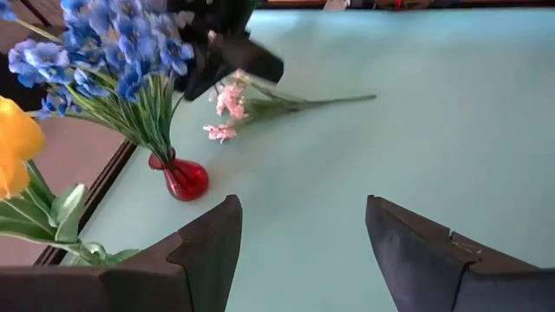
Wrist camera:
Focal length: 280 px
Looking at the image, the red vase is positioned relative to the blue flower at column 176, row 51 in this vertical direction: down.
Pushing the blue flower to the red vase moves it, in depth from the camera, farther
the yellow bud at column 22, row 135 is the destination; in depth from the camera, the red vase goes closer
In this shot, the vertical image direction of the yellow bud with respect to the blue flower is down.
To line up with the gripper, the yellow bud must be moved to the right in this image.
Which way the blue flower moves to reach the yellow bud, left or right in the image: left.
